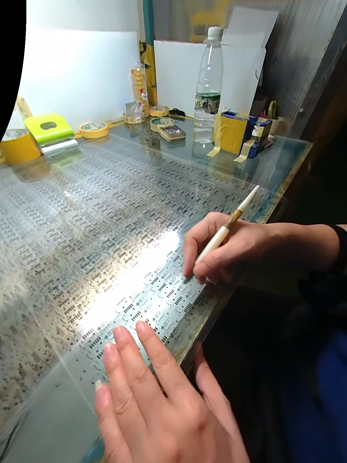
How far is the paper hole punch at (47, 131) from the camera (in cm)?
48.8
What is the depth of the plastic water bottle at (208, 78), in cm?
45.6
